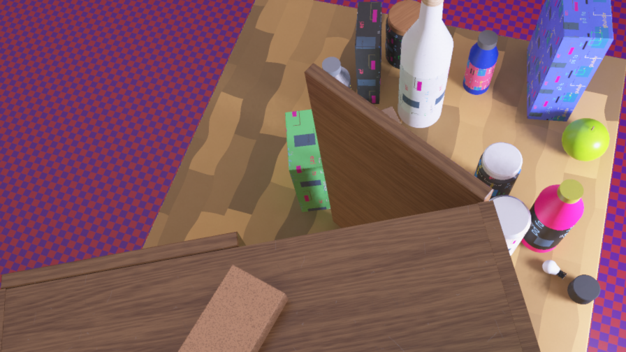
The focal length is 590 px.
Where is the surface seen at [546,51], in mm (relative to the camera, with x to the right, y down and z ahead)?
(362, -193, 919)

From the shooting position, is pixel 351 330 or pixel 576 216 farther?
pixel 576 216

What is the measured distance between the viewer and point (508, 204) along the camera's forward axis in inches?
32.77

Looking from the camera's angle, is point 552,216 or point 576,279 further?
point 576,279

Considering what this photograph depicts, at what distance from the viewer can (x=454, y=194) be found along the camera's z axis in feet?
1.812

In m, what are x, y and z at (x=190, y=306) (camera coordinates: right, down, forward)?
(-0.104, 0.110, 0.503)

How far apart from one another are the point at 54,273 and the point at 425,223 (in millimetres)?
330

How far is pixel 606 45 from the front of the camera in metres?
0.824

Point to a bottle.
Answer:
[554, 215]

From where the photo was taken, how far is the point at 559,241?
0.882 m

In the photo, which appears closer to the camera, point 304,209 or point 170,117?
point 304,209

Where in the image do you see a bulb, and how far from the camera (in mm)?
(552,269), 891 mm

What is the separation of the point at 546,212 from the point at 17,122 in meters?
1.743

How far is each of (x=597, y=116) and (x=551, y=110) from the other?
9.0cm

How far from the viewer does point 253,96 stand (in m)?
1.098

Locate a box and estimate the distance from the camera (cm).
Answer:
(305,161), 84.7 cm

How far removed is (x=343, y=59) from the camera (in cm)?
111.3

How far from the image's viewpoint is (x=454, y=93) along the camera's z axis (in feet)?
3.469

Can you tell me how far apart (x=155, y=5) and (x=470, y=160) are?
4.944ft

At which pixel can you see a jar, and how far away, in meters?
(499, 167), 0.844 meters

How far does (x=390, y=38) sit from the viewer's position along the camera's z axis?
1024 mm
